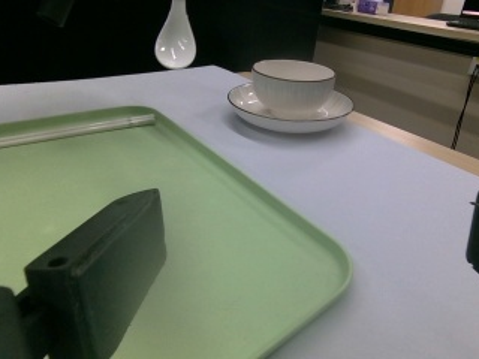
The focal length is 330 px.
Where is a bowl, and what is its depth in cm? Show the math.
Location: (292, 83)
Edges: (255, 89), (333, 89)
Size in the image = 333 − 255 = 78 px
Real size ≈ 10.1 cm
Depth = focal length × real size / size in the image = 330 × 10.1 / 78 = 42.7 cm
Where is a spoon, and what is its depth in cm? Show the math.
Location: (175, 48)
Edges: (160, 34), (192, 34)
Size in the image = 192 − 160 = 32 px
Real size ≈ 3.4 cm
Depth = focal length × real size / size in the image = 330 × 3.4 / 32 = 35.1 cm
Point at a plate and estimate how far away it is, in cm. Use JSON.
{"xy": [328, 117], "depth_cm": 44.8}
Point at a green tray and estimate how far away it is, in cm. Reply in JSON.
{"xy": [255, 272], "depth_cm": 22.2}
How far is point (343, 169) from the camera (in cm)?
36.2
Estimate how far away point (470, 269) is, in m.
0.246
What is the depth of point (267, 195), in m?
0.285
